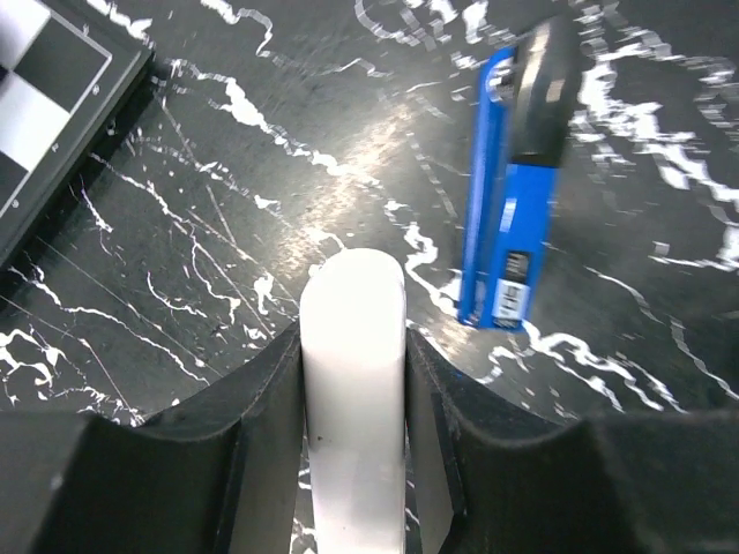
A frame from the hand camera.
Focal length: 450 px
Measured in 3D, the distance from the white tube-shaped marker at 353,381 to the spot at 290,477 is 2.8 cm.
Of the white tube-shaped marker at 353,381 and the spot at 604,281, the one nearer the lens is the white tube-shaped marker at 353,381.
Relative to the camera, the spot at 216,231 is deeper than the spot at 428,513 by 16.4 cm.
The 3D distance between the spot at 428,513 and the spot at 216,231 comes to 20.2 cm.
